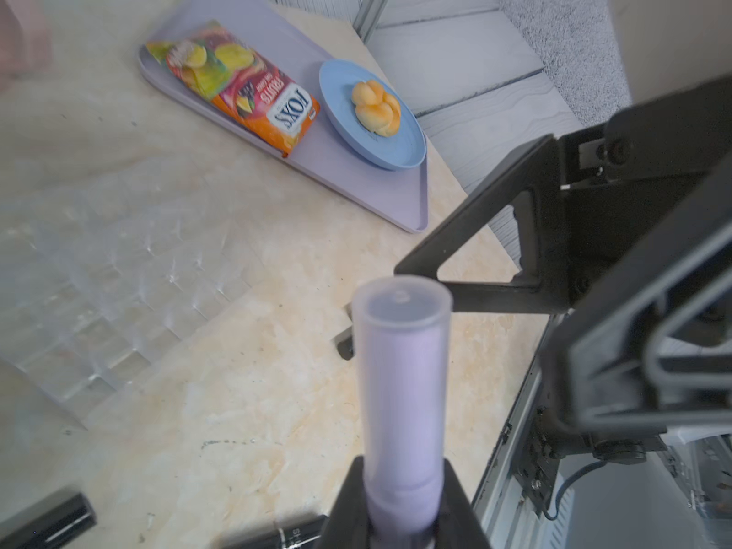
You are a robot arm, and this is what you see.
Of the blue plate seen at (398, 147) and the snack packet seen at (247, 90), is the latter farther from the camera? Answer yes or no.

No.

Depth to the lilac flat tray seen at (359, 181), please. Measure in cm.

44.0 centimetres.

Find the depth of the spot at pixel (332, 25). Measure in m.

0.606 metres.

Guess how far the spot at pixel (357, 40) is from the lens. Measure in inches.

25.3 inches.

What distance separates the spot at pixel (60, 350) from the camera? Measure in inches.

8.2 inches.

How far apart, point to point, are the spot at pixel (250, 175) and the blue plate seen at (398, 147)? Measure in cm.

26.4 centimetres.

